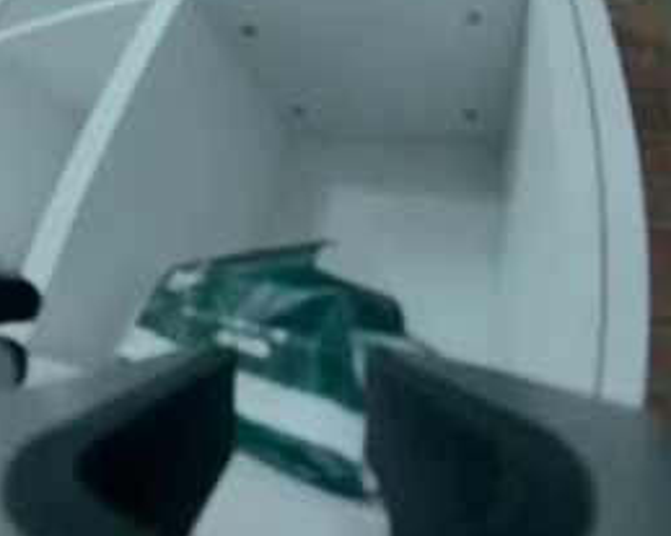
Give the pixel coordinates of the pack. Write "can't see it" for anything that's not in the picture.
(283, 322)

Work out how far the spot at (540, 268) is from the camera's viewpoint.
196 millimeters

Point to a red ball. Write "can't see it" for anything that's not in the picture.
can't see it

